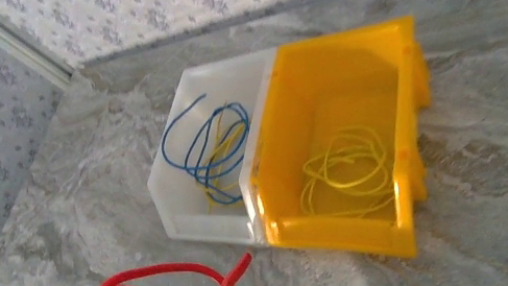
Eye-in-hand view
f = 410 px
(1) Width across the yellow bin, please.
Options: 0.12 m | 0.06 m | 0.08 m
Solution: 0.12 m
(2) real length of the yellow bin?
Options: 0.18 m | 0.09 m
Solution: 0.18 m
